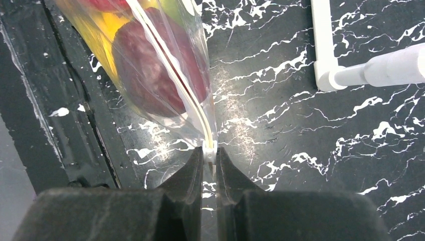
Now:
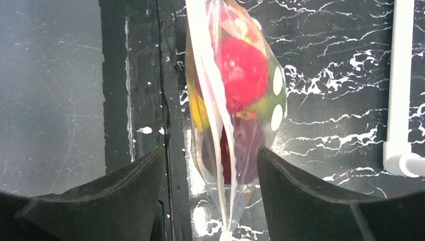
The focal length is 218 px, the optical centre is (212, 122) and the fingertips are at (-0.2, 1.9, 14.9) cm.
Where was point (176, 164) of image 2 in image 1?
[111, 140]
